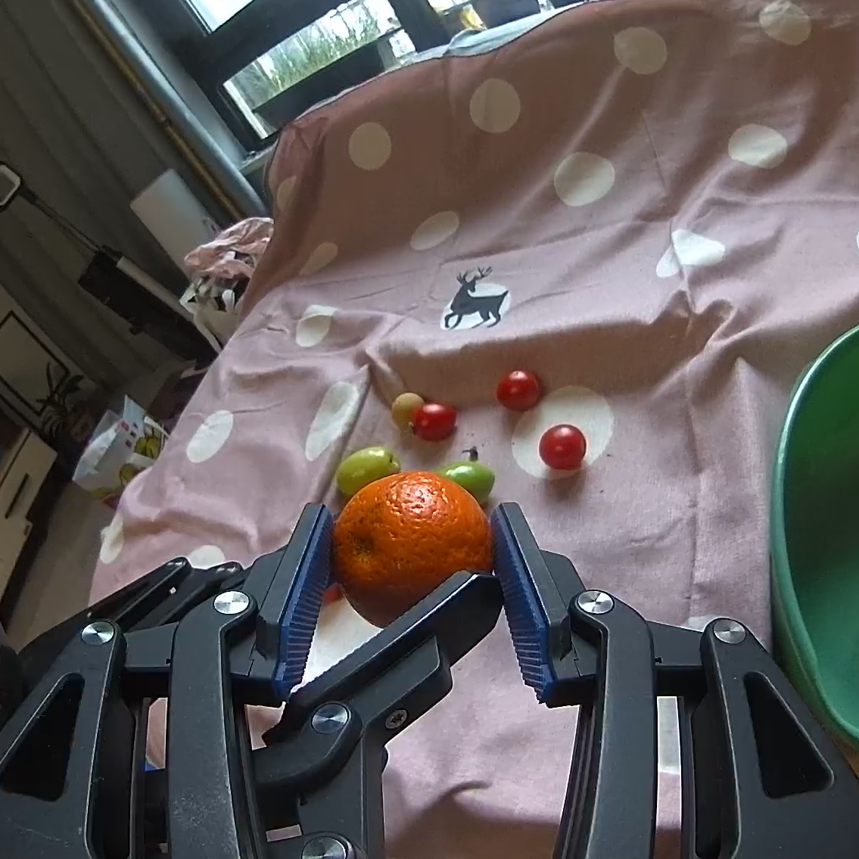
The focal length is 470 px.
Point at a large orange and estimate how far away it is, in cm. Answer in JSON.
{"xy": [412, 529], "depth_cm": 10.3}
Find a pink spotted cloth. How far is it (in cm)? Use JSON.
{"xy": [686, 188], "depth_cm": 36.2}
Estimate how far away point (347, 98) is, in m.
0.57
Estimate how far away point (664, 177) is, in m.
0.37
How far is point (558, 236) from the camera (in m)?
0.42
